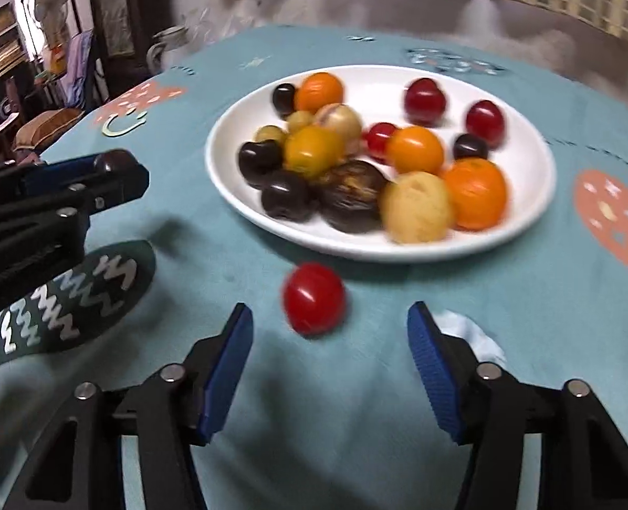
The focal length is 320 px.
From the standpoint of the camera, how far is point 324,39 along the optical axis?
471 mm

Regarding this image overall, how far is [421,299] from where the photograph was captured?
0.516 ft

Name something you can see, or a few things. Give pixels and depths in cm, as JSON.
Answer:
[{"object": "red fruit", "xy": [314, 299], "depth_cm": 13.9}]

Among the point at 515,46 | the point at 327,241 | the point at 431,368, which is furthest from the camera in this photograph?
the point at 515,46

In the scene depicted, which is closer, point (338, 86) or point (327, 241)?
point (327, 241)

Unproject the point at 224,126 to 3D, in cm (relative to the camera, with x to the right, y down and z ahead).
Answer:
(-7.2, -10.1, 23.5)

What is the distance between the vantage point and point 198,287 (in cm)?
17.5

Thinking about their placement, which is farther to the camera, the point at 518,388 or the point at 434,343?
the point at 434,343

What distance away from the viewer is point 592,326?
0.127 meters

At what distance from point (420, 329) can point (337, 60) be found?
40.6cm

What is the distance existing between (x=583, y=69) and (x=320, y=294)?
1.041m

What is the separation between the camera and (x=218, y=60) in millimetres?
447

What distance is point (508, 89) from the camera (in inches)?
11.85

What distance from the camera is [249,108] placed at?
0.261 metres

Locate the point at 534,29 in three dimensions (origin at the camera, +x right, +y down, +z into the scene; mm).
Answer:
(624, -631, 581)

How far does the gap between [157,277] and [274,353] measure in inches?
3.57

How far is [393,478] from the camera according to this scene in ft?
0.347
